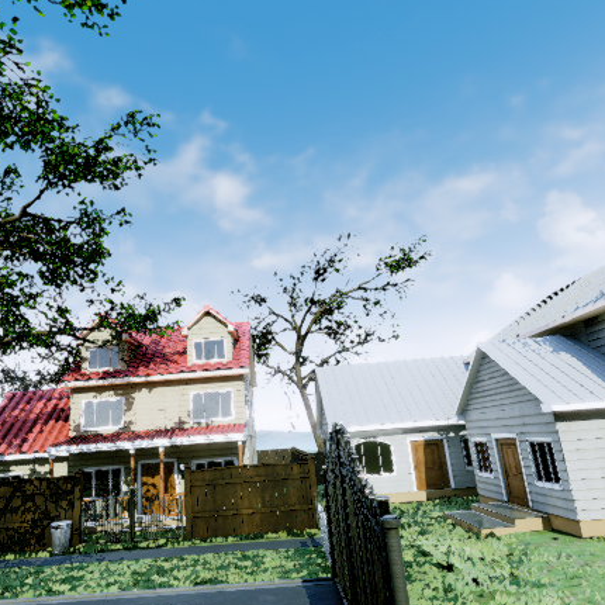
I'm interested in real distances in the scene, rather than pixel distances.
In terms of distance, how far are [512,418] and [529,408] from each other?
1133mm

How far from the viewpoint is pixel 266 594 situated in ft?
31.8

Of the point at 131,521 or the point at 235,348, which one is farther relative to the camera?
the point at 235,348

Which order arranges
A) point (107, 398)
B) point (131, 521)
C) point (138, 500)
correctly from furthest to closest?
point (107, 398)
point (138, 500)
point (131, 521)

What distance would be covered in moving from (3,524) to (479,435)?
1752cm

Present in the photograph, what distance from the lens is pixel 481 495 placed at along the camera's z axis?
17.6 meters

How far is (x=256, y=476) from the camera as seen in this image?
15.5m

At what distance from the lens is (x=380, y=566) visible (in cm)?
516

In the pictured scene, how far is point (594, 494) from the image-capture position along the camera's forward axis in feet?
40.6

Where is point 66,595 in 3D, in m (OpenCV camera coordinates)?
(-5.72, 7.12, 10.07)

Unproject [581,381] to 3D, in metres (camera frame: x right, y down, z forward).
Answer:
(7.92, 2.35, 13.66)

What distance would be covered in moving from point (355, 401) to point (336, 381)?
5.55ft

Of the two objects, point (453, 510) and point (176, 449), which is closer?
point (453, 510)

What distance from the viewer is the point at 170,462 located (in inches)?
753

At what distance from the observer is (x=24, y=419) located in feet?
69.3

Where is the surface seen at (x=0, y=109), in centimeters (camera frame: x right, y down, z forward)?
(-1525, -965, 2173)

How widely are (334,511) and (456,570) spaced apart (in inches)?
141

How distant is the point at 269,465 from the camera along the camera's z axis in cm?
1567

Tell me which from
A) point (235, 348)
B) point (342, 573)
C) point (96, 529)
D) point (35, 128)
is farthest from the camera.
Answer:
point (35, 128)

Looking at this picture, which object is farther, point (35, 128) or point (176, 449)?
point (35, 128)

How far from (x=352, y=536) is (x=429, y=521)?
9.55 metres

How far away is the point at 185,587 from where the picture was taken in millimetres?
10319

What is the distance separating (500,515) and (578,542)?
2604mm
